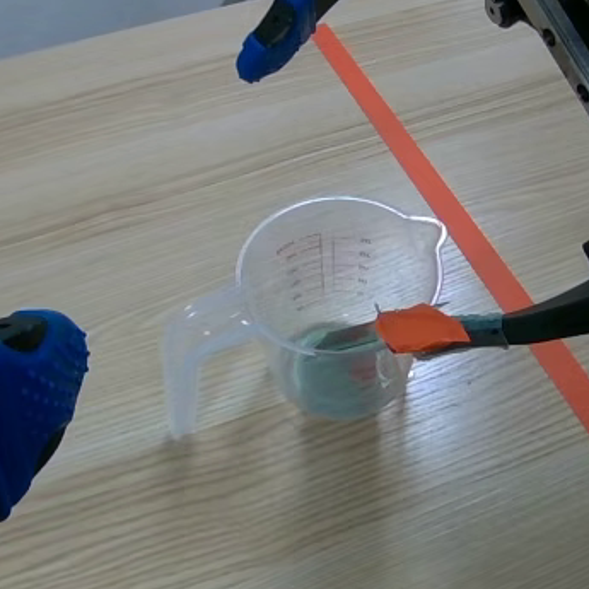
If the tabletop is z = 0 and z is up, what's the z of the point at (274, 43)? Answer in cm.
Its height is 20.9 cm.

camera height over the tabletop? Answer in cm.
It's 32.3 cm up.

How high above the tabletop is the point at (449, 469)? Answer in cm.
It's 0.0 cm up.

